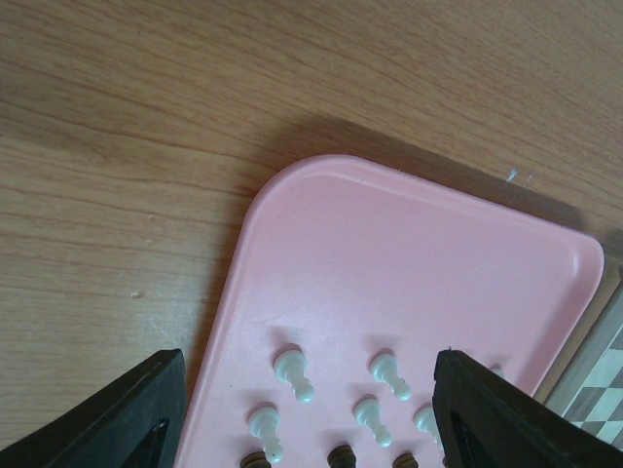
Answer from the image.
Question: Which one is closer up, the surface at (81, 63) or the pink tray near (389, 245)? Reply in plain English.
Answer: The surface at (81, 63) is nearer the lens.

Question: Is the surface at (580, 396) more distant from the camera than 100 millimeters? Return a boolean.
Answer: true

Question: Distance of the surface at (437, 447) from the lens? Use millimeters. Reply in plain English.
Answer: Looks like 254 millimeters.

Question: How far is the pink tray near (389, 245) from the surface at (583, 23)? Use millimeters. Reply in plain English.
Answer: Roughly 130 millimeters in a straight line.

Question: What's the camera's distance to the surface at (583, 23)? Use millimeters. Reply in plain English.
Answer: Depth: 167 millimeters.

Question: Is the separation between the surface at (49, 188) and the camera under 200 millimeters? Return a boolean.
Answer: true

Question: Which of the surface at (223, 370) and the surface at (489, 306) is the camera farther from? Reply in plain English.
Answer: That would be the surface at (489, 306).

